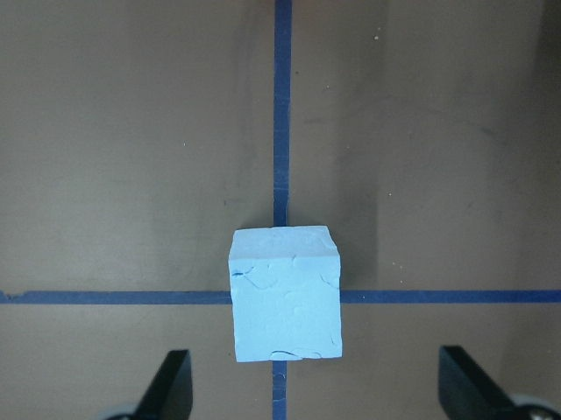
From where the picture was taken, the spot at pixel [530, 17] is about 241 mm away.
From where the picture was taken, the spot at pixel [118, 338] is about 287 mm away.
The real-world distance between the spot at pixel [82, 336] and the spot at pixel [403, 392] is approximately 236 mm.
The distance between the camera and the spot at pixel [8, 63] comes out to 241 mm.
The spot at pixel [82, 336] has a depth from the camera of 286 mm.
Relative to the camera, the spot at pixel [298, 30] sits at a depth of 240 mm.
